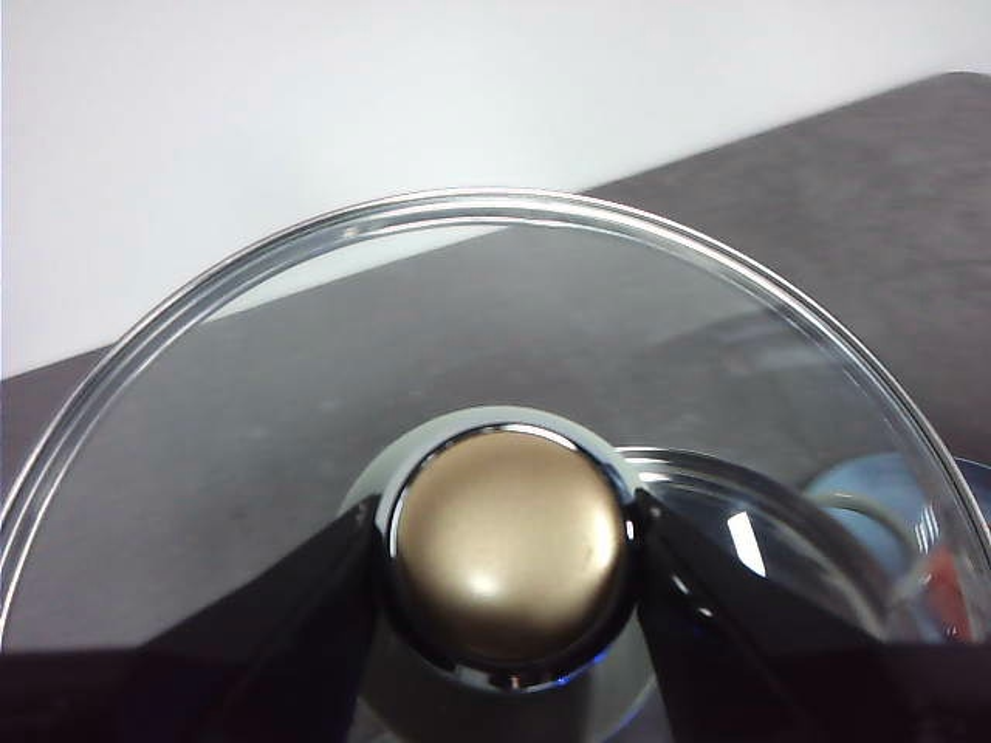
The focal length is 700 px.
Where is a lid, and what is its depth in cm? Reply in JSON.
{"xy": [342, 378], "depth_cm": 68.0}
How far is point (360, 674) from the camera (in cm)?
10.9
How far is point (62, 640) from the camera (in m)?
0.512
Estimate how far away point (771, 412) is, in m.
0.586
